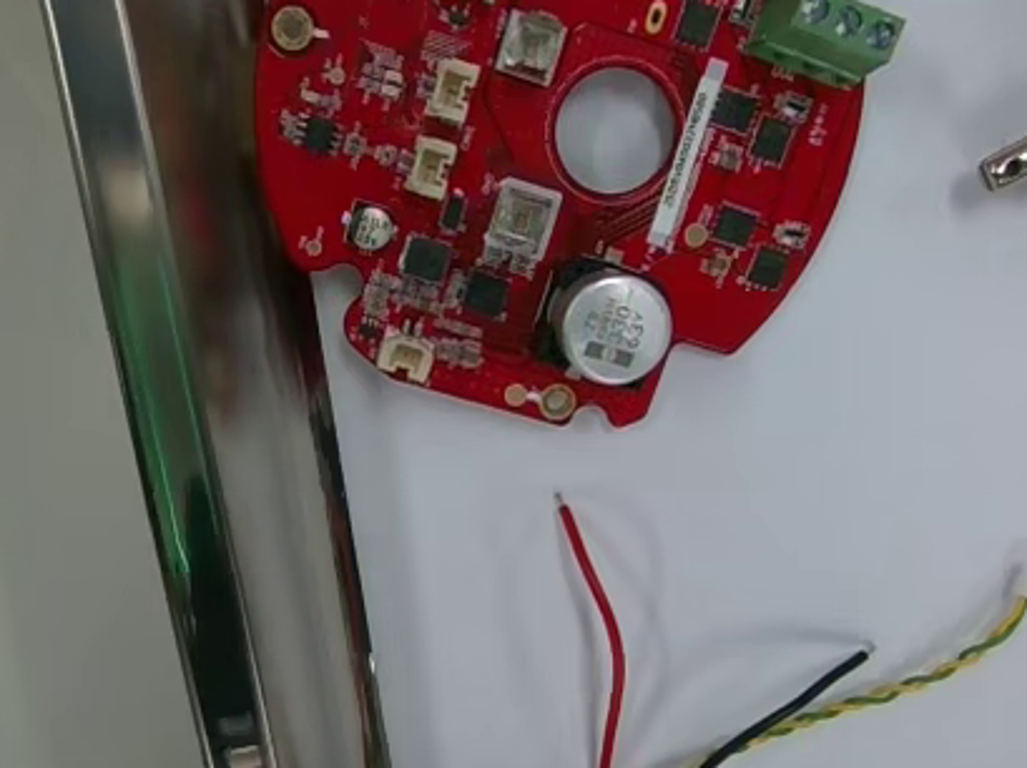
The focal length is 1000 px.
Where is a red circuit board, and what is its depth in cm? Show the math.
Location: (350, 116)
Edge pixels: (269, 11), (848, 169)
Size in pixels = √((848 - 269)² + (169 - 11)²) = 600 px
Physical size ≈ 9.0 cm
Depth = focal length · physical size / size in pixels = 1000 · 9.0 / 600 = 15.0 cm
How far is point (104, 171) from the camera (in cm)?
13.4
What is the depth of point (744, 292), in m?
0.16
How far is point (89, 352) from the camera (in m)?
0.17
